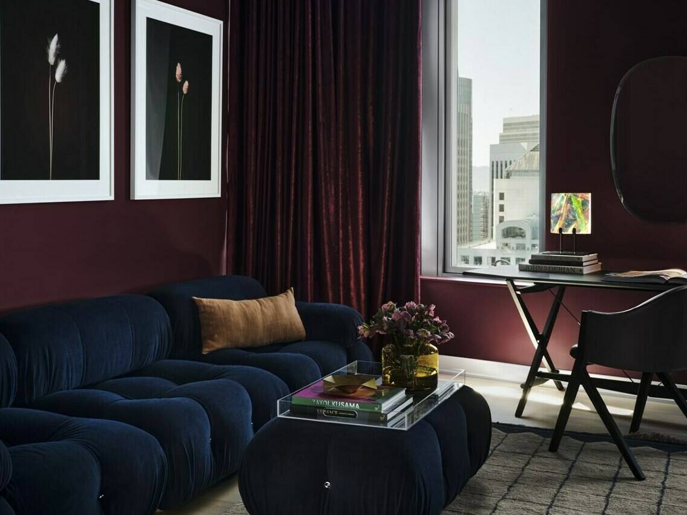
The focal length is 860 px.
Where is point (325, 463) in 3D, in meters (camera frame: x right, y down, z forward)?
(-0.06, 0.67, 2.80)

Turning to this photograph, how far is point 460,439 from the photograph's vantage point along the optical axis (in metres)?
3.13

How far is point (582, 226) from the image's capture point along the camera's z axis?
456 centimetres

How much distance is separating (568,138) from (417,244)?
42.2 inches

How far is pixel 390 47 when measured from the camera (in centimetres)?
513

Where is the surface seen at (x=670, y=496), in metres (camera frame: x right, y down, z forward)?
(1.26, 0.92, 3.29)

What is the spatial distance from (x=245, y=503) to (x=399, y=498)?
55cm

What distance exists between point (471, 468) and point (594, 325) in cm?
87

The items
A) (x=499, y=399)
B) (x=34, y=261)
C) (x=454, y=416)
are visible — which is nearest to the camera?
(x=454, y=416)

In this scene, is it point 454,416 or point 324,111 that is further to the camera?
point 324,111

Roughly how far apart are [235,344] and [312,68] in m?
1.95

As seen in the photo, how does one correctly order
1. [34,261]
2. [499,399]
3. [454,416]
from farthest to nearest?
[499,399] → [34,261] → [454,416]

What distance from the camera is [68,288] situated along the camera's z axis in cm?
407

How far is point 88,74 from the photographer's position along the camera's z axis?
13.5 ft

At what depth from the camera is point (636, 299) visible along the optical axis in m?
4.73

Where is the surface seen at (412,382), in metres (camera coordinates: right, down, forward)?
(0.27, 0.48, 3.32)

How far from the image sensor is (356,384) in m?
3.10

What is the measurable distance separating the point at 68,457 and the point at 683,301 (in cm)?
245

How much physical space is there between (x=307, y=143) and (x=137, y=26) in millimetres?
1317

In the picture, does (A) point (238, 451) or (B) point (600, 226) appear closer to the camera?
(A) point (238, 451)

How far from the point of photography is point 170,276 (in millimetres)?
4887

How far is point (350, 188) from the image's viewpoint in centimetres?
530

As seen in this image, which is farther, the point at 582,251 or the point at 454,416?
the point at 582,251
